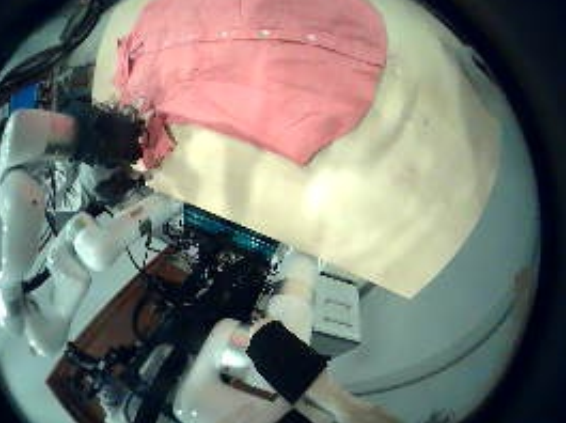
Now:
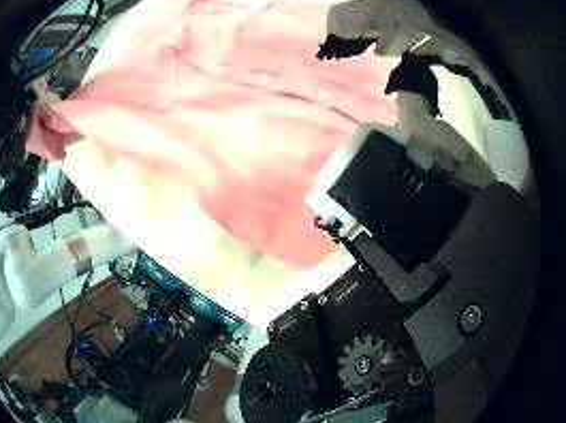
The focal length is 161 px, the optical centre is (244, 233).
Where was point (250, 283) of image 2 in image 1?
[272, 204]
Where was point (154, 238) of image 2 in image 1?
[197, 190]
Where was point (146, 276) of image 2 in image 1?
[194, 229]
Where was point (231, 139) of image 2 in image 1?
[235, 104]
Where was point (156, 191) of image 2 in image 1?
[192, 154]
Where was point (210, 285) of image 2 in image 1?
[244, 214]
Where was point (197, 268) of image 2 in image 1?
[232, 203]
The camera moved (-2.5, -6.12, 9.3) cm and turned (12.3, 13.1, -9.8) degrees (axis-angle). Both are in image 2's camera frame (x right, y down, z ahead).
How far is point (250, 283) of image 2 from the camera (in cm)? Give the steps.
Match in image 1: (272, 204)
Lens distortion: small
Corrected for the turn = (272, 204) rotated by (-12.3, -13.1, 9.8) degrees = (236, 241)
Parallax in y = 241 - 283 = -42 px
Pixels from centre = 241 - 233 = 8 px
Depth = (focal length * move down - pixels from centre * move ahead) / parallax = (161 * (-6.12) - 8 * 9.3) / (-42) = (-985.32 - 74.4) / (-42) = -1059.72 / (-42) = 25.2 cm
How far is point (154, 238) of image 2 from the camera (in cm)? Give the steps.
Match in image 1: (197, 190)
Lens distortion: too large to triangulate
Depth by eye ≈ 27.6 cm
